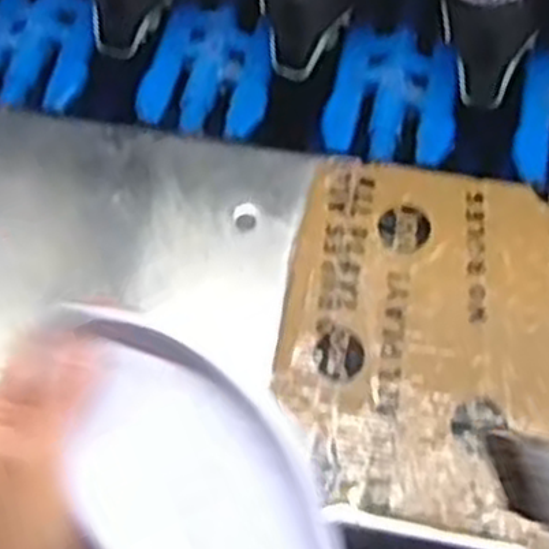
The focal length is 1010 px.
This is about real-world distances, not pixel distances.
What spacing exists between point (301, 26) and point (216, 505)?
37.6 centimetres

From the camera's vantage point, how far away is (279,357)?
61.1 cm

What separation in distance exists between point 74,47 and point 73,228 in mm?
178

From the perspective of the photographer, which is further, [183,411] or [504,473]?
[183,411]

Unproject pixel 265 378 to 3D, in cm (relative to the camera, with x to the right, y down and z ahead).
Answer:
(-0.5, 6.2, 60.4)

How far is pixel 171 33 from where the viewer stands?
770mm

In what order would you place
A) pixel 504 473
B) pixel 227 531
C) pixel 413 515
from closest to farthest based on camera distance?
pixel 504 473, pixel 227 531, pixel 413 515

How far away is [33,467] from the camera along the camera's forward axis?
0.414 metres

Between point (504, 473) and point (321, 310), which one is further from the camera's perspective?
point (321, 310)

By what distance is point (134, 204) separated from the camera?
66.9 cm

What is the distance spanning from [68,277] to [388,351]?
21.4 centimetres

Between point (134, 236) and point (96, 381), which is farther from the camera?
point (134, 236)

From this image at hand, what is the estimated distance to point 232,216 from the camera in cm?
66.0

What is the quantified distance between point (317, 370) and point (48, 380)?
214 mm

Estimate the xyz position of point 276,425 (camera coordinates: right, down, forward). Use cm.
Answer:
(0.1, 8.7, 59.1)

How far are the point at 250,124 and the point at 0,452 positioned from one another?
0.378 metres

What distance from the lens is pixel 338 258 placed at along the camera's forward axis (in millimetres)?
635

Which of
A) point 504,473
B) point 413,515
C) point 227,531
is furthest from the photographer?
point 413,515

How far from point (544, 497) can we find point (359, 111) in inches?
15.69

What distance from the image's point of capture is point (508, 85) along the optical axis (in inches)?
28.17

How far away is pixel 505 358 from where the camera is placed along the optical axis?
0.597m

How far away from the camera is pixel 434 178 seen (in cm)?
65.6

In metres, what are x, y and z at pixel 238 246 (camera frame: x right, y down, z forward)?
(-0.023, -0.018, 0.652)
